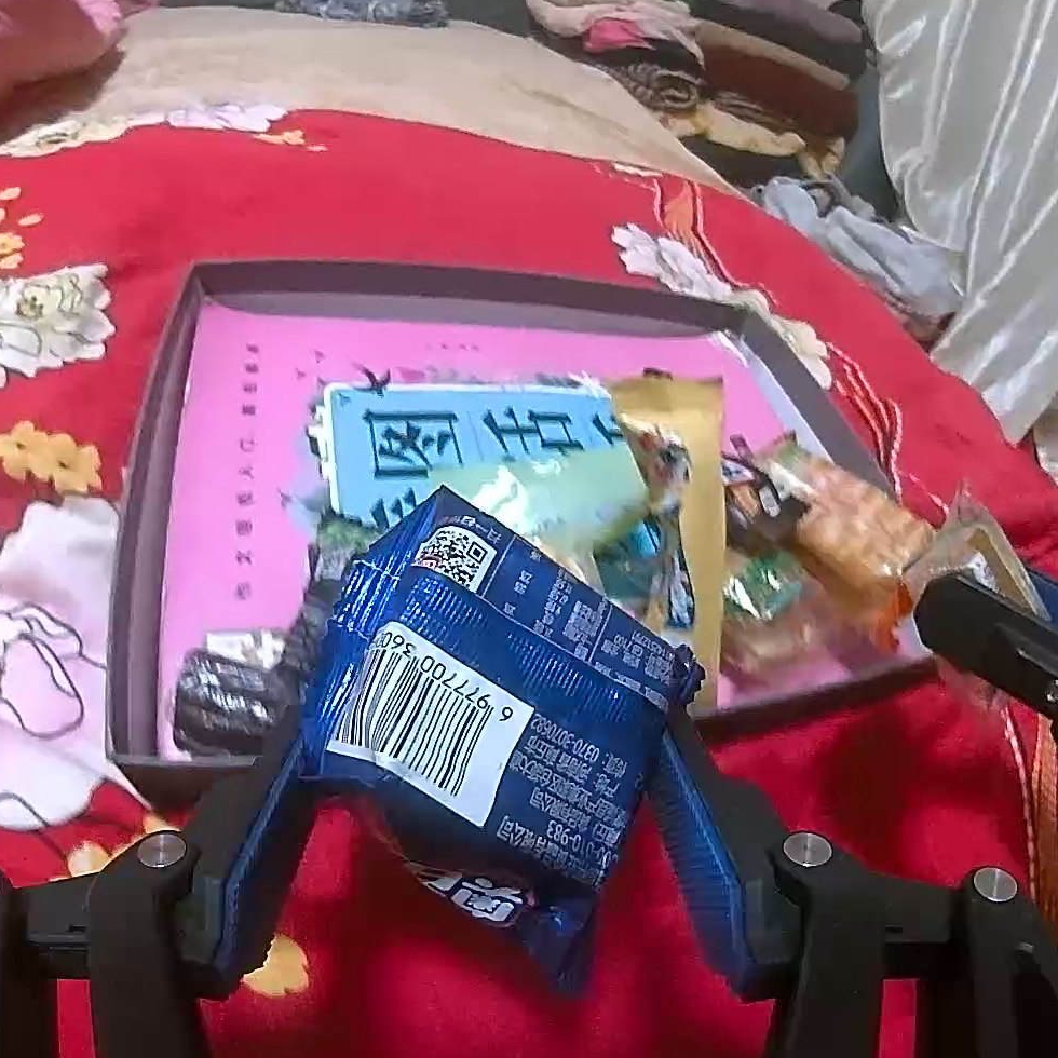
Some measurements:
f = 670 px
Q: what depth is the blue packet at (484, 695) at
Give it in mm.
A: 98
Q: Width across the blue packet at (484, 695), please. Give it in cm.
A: 5.7
